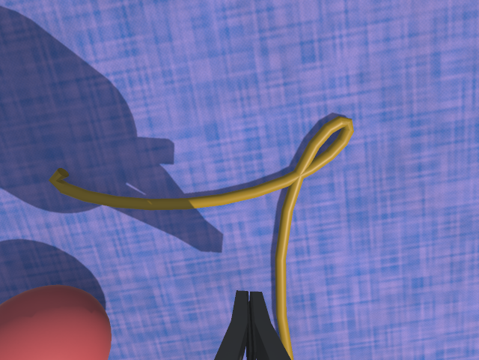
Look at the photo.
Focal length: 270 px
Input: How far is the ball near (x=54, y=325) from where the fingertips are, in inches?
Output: 3.6 in
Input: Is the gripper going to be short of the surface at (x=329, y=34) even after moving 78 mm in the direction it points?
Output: nope
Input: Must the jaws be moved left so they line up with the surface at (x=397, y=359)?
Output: nope
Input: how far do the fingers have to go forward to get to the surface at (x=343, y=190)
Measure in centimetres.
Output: 3.4 cm
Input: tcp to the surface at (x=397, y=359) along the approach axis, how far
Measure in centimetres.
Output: 3.9 cm
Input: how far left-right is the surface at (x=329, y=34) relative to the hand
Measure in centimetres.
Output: 4.2 cm to the right
